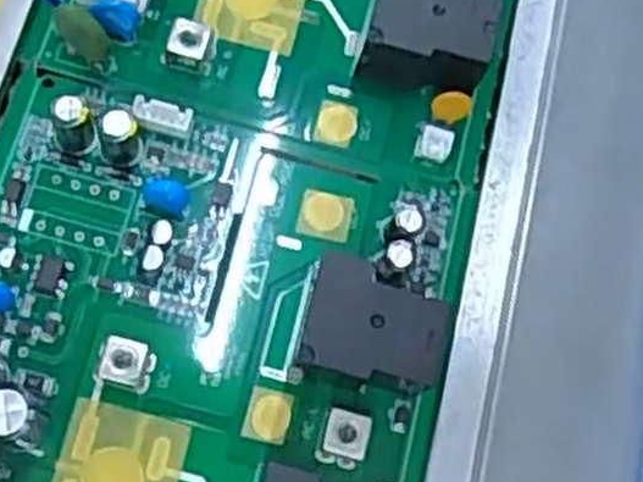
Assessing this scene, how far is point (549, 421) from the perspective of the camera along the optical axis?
0.23m

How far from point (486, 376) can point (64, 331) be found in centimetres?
10.1

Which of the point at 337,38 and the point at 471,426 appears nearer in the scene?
the point at 471,426

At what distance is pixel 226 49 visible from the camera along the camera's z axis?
257 mm

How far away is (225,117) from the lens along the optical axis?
0.25 metres

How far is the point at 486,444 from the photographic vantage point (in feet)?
0.74

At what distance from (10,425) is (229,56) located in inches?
4.38

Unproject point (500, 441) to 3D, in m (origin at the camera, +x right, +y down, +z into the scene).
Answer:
(0.040, 0.045, 0.225)

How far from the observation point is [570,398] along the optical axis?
0.23 metres

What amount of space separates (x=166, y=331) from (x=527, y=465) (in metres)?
0.09

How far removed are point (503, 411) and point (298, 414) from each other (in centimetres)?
4.7

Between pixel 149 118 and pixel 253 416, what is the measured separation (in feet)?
0.26

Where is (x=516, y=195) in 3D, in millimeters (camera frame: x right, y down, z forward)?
(48, -12, 249)

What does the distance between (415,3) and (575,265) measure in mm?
76

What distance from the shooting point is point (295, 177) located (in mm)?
250

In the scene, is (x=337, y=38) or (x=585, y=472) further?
(x=337, y=38)

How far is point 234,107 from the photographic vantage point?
0.832ft

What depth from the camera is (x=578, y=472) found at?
226 mm

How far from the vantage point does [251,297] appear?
0.24 metres

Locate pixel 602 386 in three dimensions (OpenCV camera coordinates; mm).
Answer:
(64, 33, 234)
